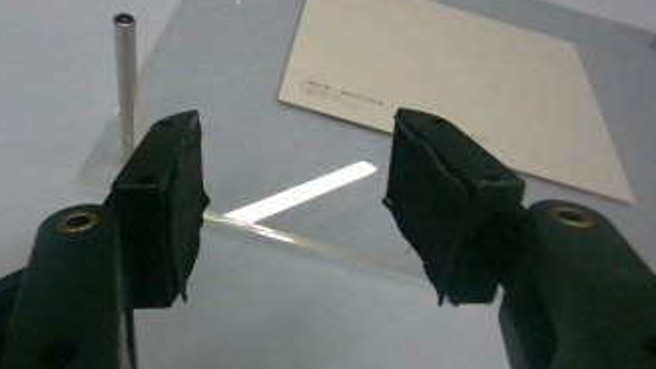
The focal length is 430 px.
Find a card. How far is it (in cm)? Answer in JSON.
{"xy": [445, 74], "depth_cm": 24.9}
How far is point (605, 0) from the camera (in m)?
0.357
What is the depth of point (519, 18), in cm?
30.9
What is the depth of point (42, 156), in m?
0.168
